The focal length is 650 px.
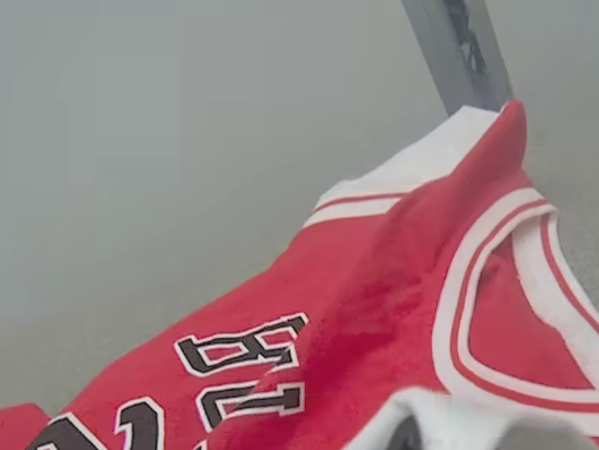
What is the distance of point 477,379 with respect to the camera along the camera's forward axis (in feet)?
0.749

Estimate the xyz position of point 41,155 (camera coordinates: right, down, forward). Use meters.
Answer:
(-0.272, -0.067, 0.795)

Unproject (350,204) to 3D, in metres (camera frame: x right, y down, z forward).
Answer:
(0.026, -0.010, 0.348)

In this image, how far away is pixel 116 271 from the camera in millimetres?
850

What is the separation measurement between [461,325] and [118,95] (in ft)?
1.861

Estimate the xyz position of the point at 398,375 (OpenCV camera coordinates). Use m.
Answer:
(0.039, 0.060, 0.257)

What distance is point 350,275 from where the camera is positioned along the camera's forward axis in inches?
11.47

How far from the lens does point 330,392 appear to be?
0.266m

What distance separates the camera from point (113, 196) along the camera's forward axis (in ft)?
2.640

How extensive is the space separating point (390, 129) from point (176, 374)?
455mm

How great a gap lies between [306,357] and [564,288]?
11.1cm

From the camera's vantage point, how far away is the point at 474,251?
0.290 m

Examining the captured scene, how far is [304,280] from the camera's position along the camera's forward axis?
332mm

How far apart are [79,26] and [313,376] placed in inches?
21.88

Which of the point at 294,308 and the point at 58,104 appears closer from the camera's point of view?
the point at 294,308

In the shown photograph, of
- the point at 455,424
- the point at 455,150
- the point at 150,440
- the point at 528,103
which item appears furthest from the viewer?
the point at 528,103

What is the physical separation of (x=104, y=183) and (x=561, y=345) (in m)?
0.653

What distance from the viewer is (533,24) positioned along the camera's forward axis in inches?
24.03

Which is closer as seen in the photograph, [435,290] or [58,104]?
[435,290]

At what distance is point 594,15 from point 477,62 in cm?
11.3

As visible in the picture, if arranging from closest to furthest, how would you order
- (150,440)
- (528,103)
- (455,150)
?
(150,440)
(455,150)
(528,103)

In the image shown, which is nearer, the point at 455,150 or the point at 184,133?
the point at 455,150

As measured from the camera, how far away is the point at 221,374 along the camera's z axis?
29.5 centimetres
